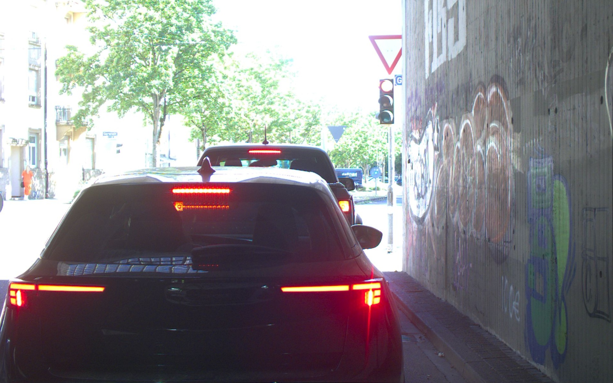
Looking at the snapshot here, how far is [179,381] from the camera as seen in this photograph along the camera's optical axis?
4381mm

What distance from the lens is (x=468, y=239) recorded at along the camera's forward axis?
11.1m

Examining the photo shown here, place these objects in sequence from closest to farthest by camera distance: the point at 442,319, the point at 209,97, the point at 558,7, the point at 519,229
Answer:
the point at 558,7, the point at 519,229, the point at 442,319, the point at 209,97

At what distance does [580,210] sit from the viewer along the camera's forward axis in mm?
6915

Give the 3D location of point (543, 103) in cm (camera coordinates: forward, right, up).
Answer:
(787, 172, 60)

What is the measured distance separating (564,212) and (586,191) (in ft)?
1.61

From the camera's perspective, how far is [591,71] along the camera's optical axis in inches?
264

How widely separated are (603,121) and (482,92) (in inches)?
154

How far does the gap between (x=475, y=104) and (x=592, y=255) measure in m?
4.29

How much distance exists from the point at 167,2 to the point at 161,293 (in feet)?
170

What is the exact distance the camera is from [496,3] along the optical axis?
31.6ft

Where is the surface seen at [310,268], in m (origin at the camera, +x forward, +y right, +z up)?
(4.50, 0.02, -0.33)

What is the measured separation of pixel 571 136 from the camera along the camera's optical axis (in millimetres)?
7186

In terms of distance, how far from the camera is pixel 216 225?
15.8 ft

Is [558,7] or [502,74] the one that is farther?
[502,74]

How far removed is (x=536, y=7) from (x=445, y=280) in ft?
17.0

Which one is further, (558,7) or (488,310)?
(488,310)

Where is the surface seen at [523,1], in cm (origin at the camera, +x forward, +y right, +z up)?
(845, 169, 143)

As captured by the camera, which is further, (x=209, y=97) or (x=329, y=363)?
(x=209, y=97)

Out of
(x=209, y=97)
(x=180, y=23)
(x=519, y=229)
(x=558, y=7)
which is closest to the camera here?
(x=558, y=7)

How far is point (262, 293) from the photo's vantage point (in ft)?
14.2

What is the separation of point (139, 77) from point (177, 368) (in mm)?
50691

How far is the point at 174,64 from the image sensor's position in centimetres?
5456
